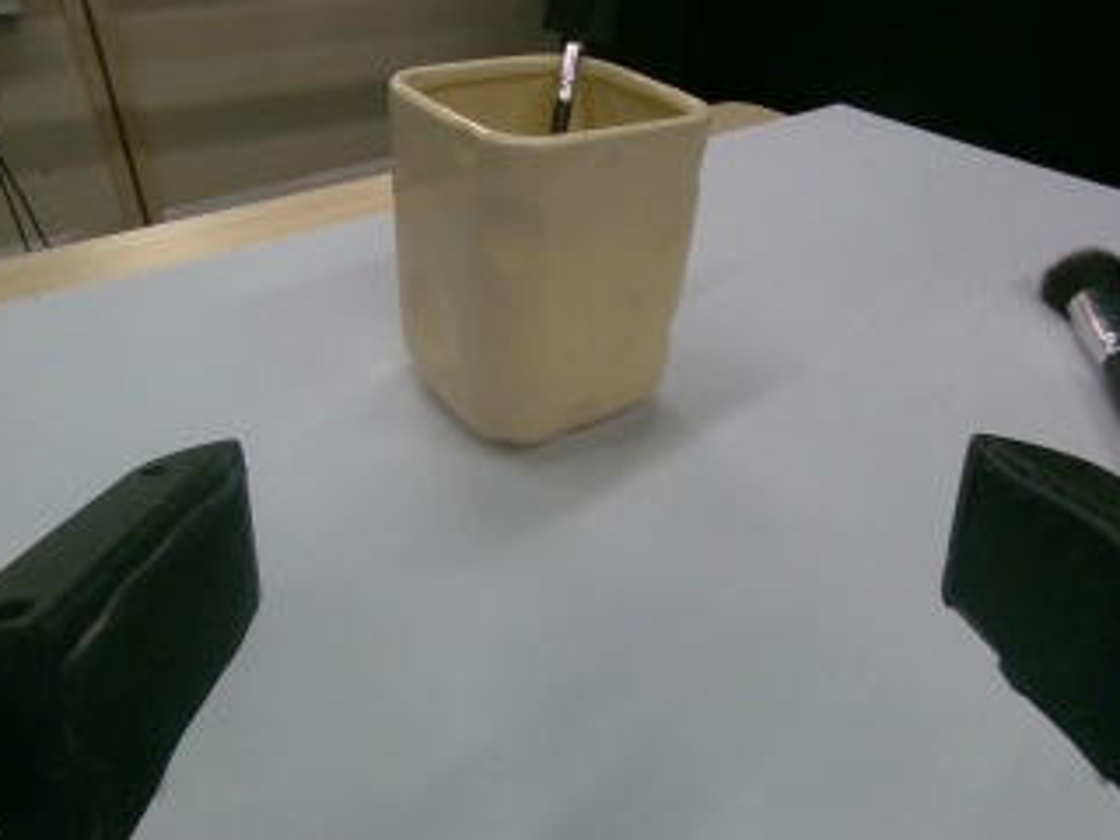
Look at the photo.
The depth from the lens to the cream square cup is 8.1 inches.
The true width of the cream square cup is 3.8 inches.
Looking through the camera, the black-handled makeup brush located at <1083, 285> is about 13.8 inches away.
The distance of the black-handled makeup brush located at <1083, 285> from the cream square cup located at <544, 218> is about 11.5 inches.
